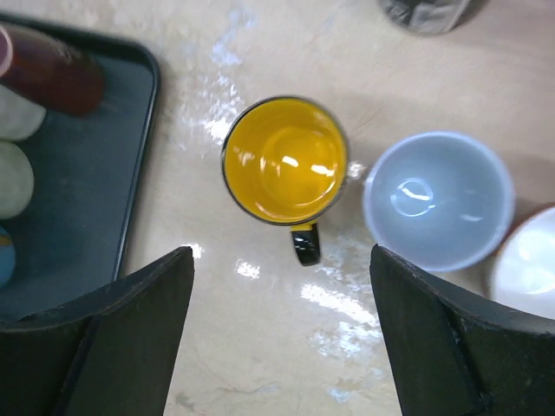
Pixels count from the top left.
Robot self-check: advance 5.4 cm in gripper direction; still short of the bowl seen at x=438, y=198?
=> yes
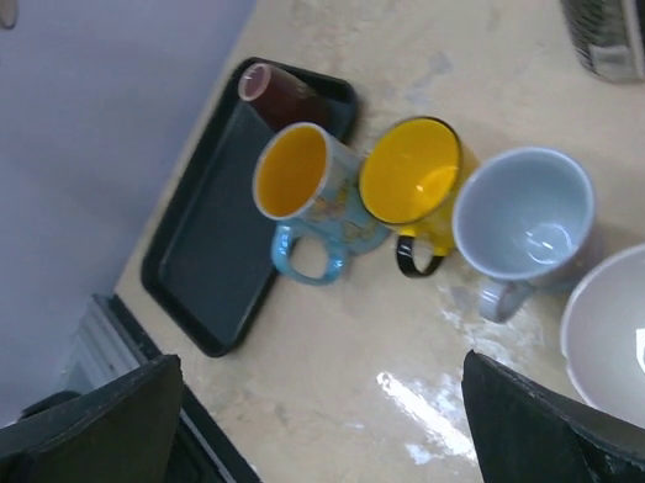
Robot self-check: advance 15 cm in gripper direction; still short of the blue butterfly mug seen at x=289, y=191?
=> yes
